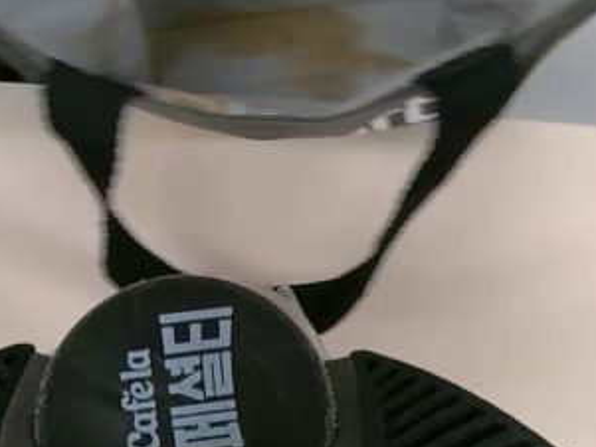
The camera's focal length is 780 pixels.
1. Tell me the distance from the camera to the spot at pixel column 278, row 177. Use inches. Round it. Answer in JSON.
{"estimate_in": 17}
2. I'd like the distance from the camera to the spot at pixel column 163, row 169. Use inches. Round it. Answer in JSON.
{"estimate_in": 16}
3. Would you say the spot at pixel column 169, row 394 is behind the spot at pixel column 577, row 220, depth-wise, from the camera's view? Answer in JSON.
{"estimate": false}
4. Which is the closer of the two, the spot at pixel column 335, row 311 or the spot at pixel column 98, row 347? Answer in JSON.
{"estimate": "spot at pixel column 98, row 347"}
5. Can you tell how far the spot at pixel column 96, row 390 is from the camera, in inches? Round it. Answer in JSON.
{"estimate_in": 4}
